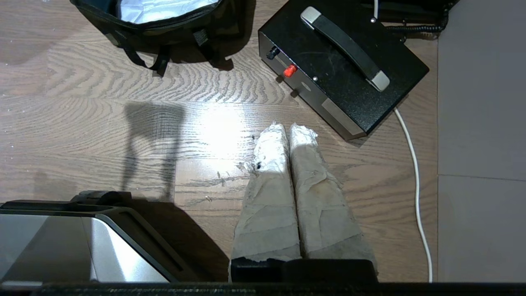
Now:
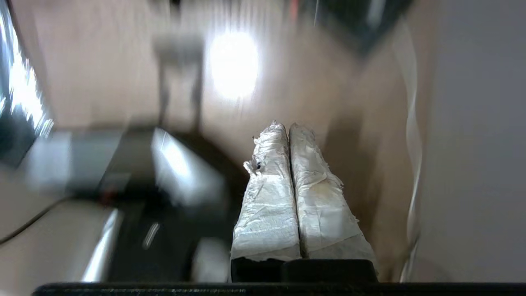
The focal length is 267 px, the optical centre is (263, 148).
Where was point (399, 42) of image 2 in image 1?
[396, 130]
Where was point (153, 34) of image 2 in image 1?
[127, 104]
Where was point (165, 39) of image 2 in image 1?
[141, 108]
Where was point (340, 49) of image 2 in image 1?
[334, 132]
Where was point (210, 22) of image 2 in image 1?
[194, 95]
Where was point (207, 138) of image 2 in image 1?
[173, 224]
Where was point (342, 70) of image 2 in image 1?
[336, 155]
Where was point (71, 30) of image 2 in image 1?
[35, 90]
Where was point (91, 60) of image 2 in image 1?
[49, 124]
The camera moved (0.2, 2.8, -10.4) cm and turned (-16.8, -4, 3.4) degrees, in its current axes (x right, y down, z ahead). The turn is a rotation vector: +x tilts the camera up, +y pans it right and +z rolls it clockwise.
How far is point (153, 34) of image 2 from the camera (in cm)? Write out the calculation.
In image 1: (127, 104)
Lens distortion: small
Without the rotation = (127, 104) rotated by (16.8, 4, -3.4) degrees = (134, 29)
Disparity in x = 134 - 153 = -19 px
Pixels from centre = 134 - 263 = -129 px
Depth = (focal length * move right - pixels from centre * move ahead) / disparity = (267 * 0.2 - (-129) * (-10.4)) / (-19) = (53.4 - 1341.6) / (-19) = -1288.2 / (-19) = 67.8 cm
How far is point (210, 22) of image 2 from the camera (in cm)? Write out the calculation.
In image 1: (194, 95)
Lens distortion: small
Without the rotation = (194, 95) rotated by (16.8, 4, -3.4) degrees = (202, 12)
Disparity in y = 12 - 22 = -10 px
Pixels from centre = 12 - 148 = -136 px
Depth = (focal length * move down - pixels from centre * move ahead) / disparity = (267 * 2.8 - (-136) * (-10.4)) / (-10) = (747.6 - 1414.4) / (-10) = -666.8 / (-10) = 66.7 cm
